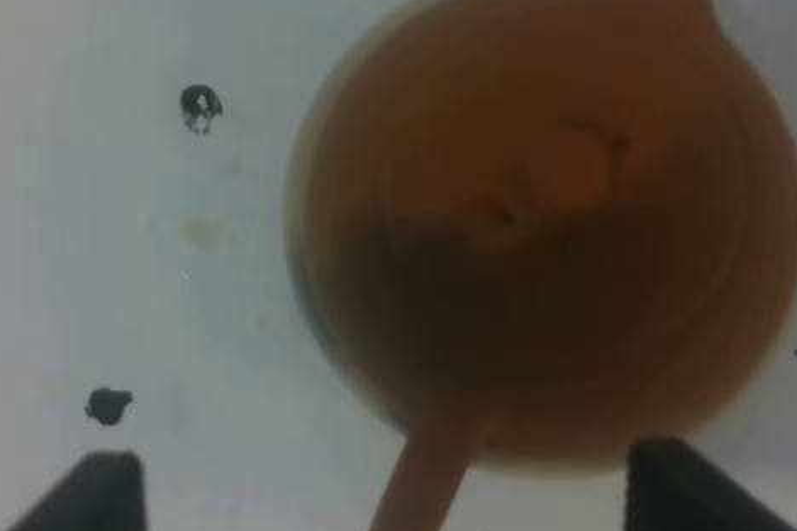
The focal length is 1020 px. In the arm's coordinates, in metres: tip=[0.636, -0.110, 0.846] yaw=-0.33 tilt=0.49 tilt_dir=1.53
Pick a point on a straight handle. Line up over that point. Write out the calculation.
Straight handle: pixel (419, 501)
Spot straight below the gripper: (410, 441)
Gap right in the picture: about 0.001 m
Gap up in the picture: about -0.009 m
Picture right, in the arm's axes = (cos(yaw), sin(yaw)) = (cos(-0.33), sin(-0.33)) = (0.946, -0.324)
Picture up, in the arm's axes = (-sin(yaw), cos(yaw)) = (0.324, 0.946)
Move = gap right * picture right + gap up * picture up = 0.001 * (0.946, -0.324) + (-0.009) * (0.324, 0.946) = (-0.002, -0.009) m
Target = tip + move = (0.636, -0.110) + (-0.002, -0.009) = (0.634, -0.119) m
Distance to move = sqrt((-0.002)^2 + (-0.009)^2) = 0.009 m
Lined up to begin with (within 0.02 m)? 0.009 < 0.02, so yes
